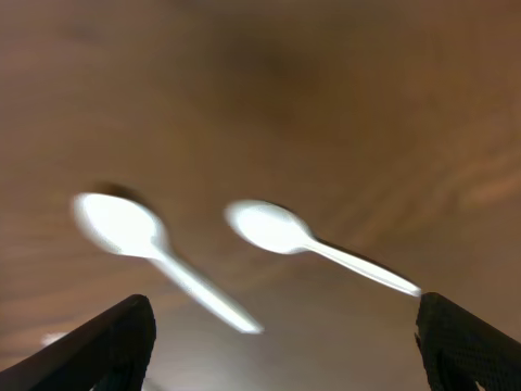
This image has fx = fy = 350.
Robot, how far forward along the gripper's pointing direction is the white spoon at pixel <264, 223> from your fingertips (centimetres)?
19.0 centimeters
How far the fingers are from the white utensil handle at pixel <191, 281> (centimetres)?
21.1 centimeters
Determine the left-right offset of the white spoon at pixel <264, 223> from the fingertips. I need it in centimetres.
1.4 centimeters left
